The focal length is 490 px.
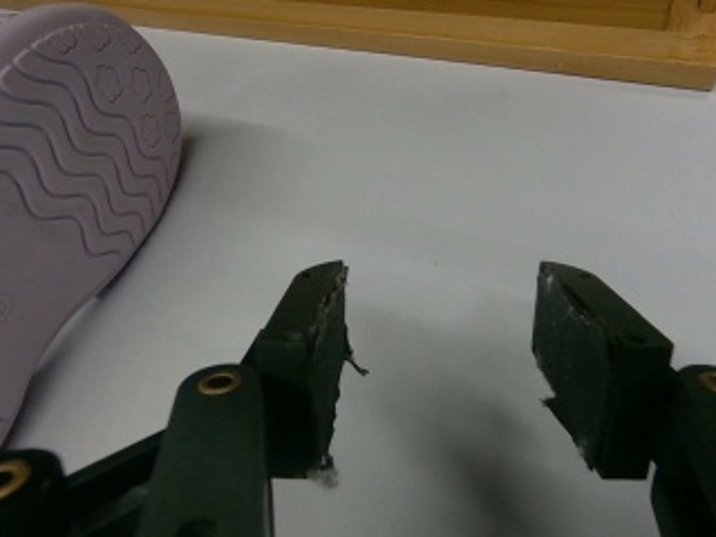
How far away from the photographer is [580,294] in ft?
0.26

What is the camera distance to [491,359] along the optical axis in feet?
0.42

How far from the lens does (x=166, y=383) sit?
0.14 m

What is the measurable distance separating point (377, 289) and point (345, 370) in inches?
1.05

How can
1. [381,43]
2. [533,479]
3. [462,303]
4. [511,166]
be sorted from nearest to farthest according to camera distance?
[533,479] → [462,303] → [511,166] → [381,43]

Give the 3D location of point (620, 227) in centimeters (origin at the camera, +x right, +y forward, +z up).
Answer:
(8.0, 14.1, 1.3)

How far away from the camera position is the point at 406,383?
0.422 ft

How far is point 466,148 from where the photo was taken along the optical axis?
0.569 ft

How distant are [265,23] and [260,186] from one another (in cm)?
10.4

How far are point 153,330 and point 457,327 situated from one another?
0.09m

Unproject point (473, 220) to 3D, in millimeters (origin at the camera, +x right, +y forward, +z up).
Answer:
(37, 154, 15)

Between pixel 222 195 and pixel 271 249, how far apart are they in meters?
0.04

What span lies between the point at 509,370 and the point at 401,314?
34 millimetres

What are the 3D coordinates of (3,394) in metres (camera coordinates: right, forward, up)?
(-0.092, 0.135, -0.033)

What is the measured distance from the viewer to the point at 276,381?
7.3 centimetres

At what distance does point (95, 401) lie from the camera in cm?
14.7

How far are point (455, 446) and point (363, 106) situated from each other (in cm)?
13.9

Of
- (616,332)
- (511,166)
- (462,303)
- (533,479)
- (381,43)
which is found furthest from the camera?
(381,43)

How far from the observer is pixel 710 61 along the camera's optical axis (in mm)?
158

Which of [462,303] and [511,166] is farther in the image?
[511,166]

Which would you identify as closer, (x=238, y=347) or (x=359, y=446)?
(x=359, y=446)

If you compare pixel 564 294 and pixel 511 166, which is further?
pixel 511 166

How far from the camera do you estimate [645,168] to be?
0.15 meters
